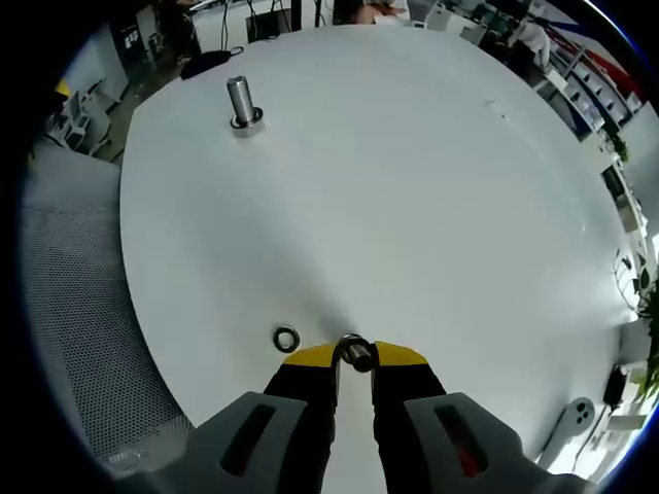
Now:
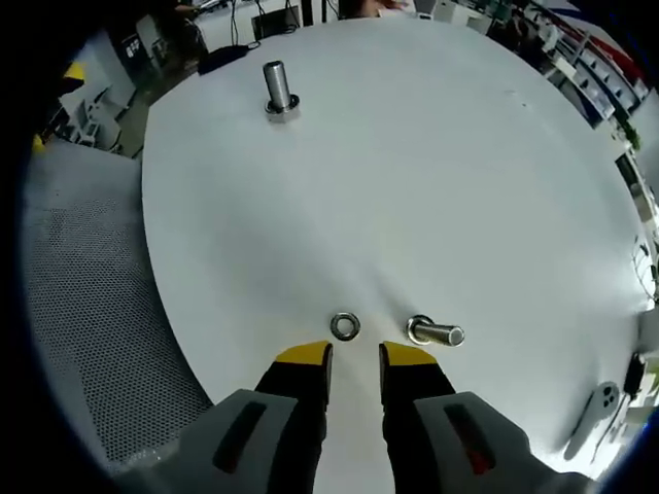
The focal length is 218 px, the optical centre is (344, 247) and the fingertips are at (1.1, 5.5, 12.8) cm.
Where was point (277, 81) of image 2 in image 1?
[240, 97]
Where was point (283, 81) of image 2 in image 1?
[247, 96]
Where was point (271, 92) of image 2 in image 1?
[235, 106]
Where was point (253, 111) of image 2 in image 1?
[219, 125]
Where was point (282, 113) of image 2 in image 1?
[246, 128]
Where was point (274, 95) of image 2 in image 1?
[238, 109]
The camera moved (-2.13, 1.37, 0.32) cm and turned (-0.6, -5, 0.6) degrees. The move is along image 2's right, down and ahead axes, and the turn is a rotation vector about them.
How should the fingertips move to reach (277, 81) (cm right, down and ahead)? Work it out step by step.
Same point in image 1: (240, 97)
Lens distortion: too large to triangulate
Estimated depth ≈ 15.0 cm
Right of the camera ≈ -6.1 cm
Down from the camera ≈ -15.2 cm
From the fingertips = (right, down, depth) − fingertips = (-6.1, -15.2, 15.0) − (1.1, 5.5, 12.8) = (-7.2, -20.7, 2.2) cm
Between the fingers? no
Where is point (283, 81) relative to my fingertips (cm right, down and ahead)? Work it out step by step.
Same point in image 1: (247, 96)
Lens distortion: too large to triangulate
Estimated depth ≈ 15.3 cm
Right of the camera ≈ -5.6 cm
Down from the camera ≈ -15.4 cm
From the fingertips = (right, down, depth) − fingertips = (-5.6, -15.4, 15.3) − (1.1, 5.5, 12.8) = (-6.7, -20.9, 2.5) cm
Between the fingers? no
